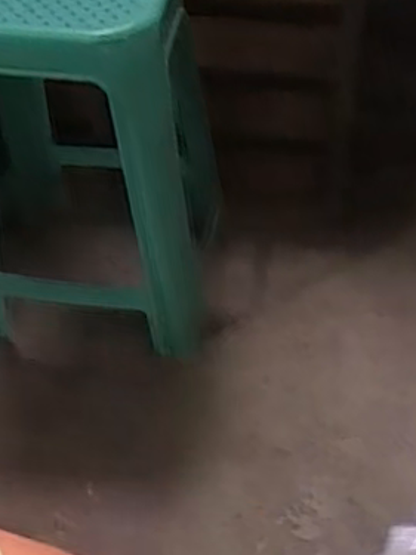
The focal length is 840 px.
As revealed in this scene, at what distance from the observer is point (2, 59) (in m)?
1.152

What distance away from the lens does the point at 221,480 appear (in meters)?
1.328

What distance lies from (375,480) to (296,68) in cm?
84.6

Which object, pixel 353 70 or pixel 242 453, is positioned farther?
pixel 353 70

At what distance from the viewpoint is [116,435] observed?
1388 mm

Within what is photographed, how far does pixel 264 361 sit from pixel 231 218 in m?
0.456

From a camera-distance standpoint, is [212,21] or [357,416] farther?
[212,21]

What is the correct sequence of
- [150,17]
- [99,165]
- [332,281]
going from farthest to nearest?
[99,165], [332,281], [150,17]

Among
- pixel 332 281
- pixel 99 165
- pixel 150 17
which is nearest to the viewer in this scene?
pixel 150 17

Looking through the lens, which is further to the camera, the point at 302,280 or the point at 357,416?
the point at 302,280

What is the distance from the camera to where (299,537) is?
1252 mm

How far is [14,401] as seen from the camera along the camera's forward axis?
142.7cm

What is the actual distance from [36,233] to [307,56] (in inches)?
24.76

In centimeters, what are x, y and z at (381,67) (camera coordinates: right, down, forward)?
(33.8, -40.7, 167.6)

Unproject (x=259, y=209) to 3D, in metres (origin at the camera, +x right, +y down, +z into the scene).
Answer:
(0.108, -0.139, 1.762)

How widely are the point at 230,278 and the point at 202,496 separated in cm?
60.3

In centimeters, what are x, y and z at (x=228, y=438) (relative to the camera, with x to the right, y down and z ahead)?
(3.4, 26.3, 135.6)

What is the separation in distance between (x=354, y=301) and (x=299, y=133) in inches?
18.00

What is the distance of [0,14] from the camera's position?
116.2 cm

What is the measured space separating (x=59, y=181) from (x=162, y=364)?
1.578 ft

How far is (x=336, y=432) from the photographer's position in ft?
4.426

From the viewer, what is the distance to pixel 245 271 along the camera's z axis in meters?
1.800

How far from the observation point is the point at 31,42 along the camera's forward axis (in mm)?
1150
